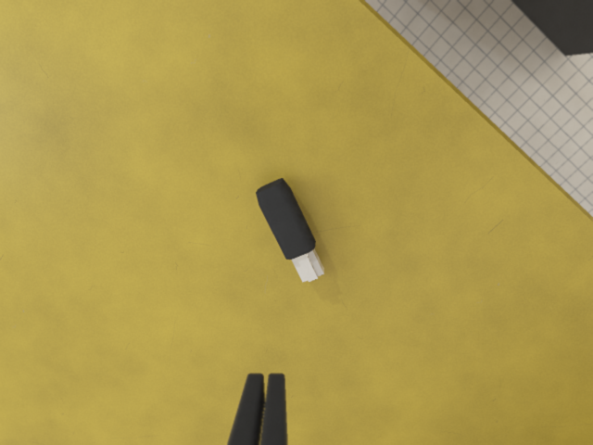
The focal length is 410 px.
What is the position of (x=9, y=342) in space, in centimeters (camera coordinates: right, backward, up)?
(-17.0, -24.2, -7.1)

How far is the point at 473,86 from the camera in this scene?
0.866 metres

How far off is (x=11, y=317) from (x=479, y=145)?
0.269m

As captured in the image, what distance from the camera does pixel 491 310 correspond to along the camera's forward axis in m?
0.217

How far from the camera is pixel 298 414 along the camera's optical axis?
0.247 m

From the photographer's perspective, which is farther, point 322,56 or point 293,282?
point 293,282

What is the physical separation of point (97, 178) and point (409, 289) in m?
0.169

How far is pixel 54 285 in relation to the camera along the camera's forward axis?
0.228 m

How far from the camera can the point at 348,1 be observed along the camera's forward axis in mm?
173

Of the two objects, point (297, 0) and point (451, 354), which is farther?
point (451, 354)

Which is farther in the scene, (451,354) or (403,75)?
(451,354)

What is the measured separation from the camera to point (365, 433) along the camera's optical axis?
249 millimetres

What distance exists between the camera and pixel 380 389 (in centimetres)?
23.8

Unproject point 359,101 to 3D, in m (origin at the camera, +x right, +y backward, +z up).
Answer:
(0.029, -0.186, 0.055)

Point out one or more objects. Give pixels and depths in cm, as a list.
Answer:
- plug [290,228]: 19.3 cm

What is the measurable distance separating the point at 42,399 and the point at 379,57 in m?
0.277

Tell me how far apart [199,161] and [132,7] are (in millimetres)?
72

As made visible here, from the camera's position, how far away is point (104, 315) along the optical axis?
0.762 ft
